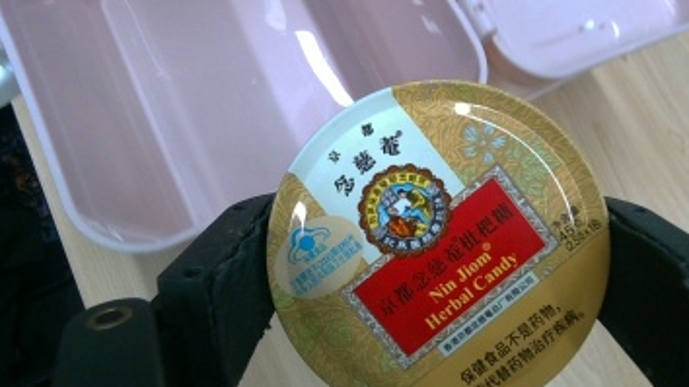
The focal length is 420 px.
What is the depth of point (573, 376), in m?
0.273
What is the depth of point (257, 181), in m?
0.267
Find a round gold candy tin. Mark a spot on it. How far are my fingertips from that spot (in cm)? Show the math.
Where the fingertips would meet: at (427, 216), depth ≈ 11.2 cm
Round gold candy tin: at (438, 238), depth ≈ 7.8 cm
Ahead = object depth − fingertip depth = 7.8 − 11.2 = -3.4 cm
Right of the fingertips ≈ -0.1 cm
Down from the fingertips ≈ 0.2 cm
Distance = √(ahead² + right² + down²) = √((-3.4)² + (-0.1)² + 0.2²) = 3.4 cm
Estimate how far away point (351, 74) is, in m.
0.293
